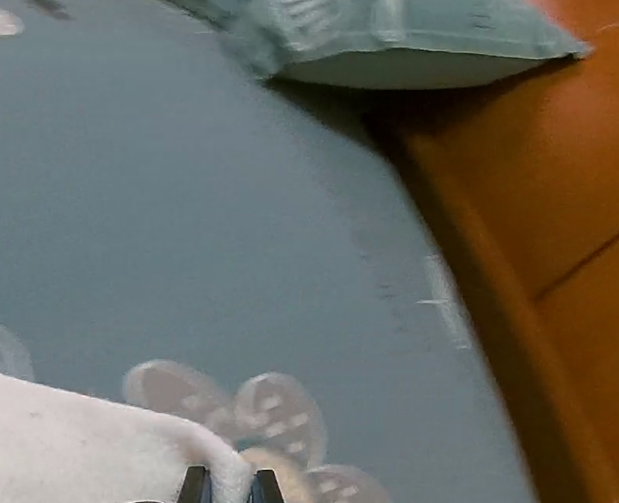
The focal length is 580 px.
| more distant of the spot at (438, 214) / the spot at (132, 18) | the spot at (438, 214) |
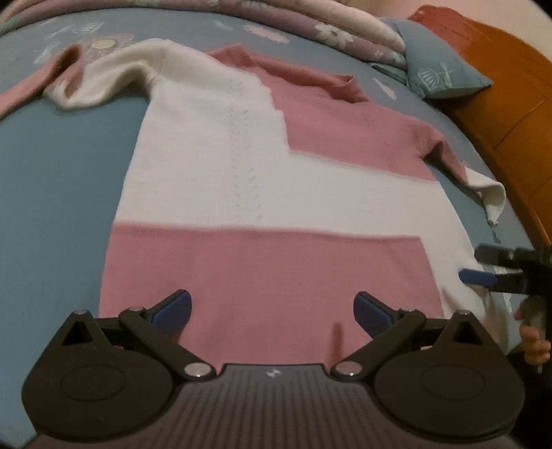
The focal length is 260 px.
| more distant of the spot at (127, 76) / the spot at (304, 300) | the spot at (127, 76) |
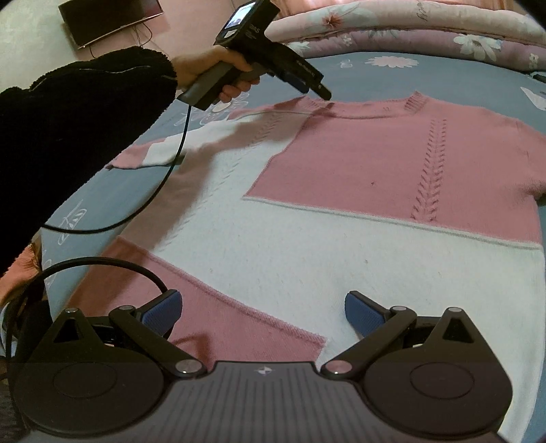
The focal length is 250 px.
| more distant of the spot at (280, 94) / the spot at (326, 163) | the spot at (280, 94) |
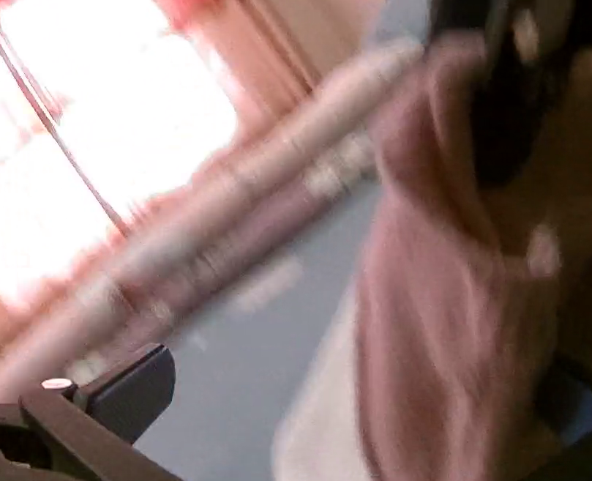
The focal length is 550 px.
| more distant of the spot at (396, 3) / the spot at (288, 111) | the spot at (288, 111) |
